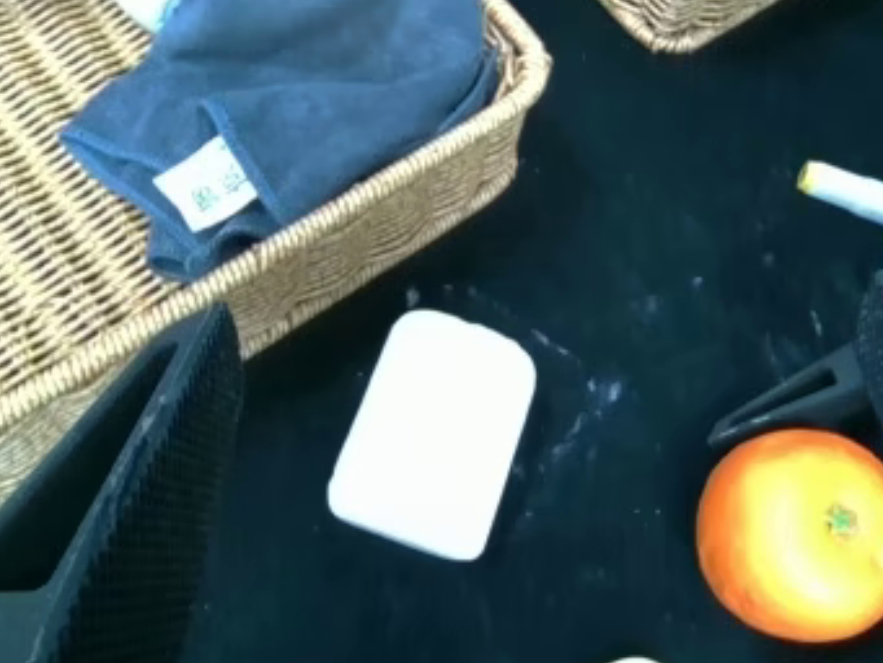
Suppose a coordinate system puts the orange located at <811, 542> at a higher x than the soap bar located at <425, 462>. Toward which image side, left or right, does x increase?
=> Right.
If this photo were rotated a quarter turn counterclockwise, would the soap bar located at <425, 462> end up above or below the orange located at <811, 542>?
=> Below.
